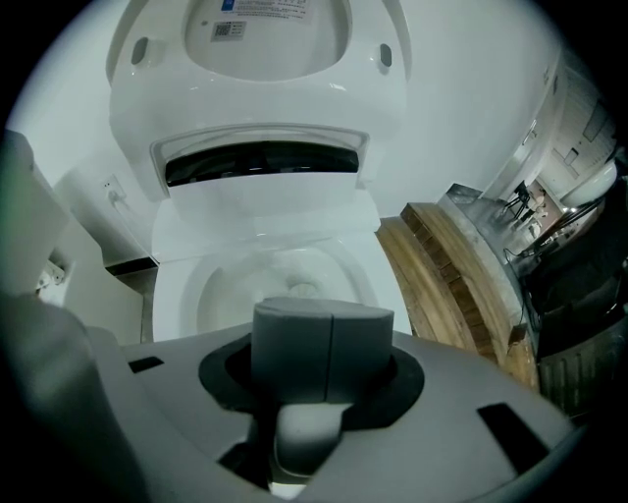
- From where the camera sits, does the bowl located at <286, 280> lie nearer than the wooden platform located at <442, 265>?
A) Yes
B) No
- A) Yes
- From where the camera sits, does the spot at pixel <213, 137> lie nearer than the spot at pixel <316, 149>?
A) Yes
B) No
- A) Yes
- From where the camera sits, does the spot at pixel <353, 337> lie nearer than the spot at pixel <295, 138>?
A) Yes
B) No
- A) Yes
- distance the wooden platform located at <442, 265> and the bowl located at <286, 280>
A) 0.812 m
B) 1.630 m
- A) 0.812 m
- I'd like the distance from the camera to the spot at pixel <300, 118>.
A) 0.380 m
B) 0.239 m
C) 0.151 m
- C) 0.151 m
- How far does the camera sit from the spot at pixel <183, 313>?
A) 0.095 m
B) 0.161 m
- B) 0.161 m
